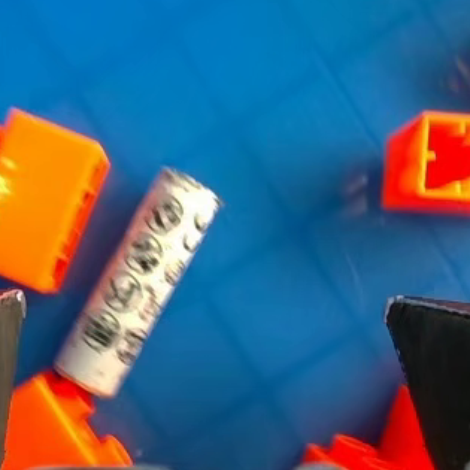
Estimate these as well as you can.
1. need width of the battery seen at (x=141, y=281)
roughly 1.5 centimetres
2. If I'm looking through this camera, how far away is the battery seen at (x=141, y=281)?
roughly 13.0 centimetres
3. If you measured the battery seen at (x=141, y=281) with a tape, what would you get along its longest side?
roughly 5.2 centimetres
